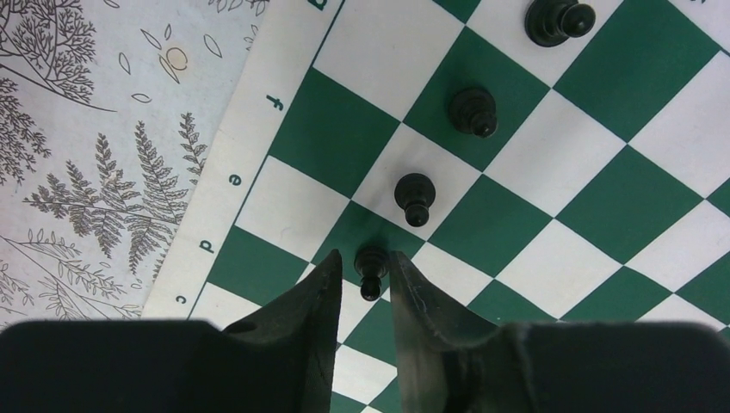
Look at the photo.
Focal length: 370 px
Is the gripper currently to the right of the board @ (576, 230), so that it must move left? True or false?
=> false
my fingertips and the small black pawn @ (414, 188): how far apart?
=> 3.4 centimetres
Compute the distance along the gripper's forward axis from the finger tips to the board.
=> 1.0 centimetres
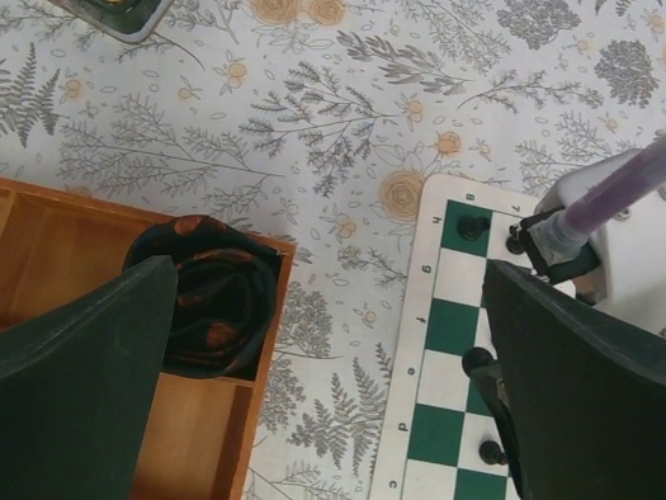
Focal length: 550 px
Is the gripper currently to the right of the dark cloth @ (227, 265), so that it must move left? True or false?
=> true
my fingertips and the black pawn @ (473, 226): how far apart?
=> 27.1 centimetres
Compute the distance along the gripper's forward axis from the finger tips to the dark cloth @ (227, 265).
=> 9.8 centimetres
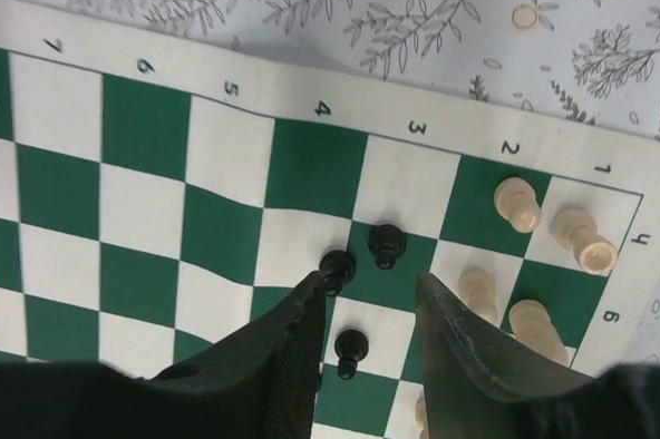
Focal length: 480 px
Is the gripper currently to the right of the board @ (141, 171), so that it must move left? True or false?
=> true
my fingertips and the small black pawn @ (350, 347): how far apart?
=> 7.8 centimetres
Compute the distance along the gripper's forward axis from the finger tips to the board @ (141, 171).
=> 6.4 centimetres
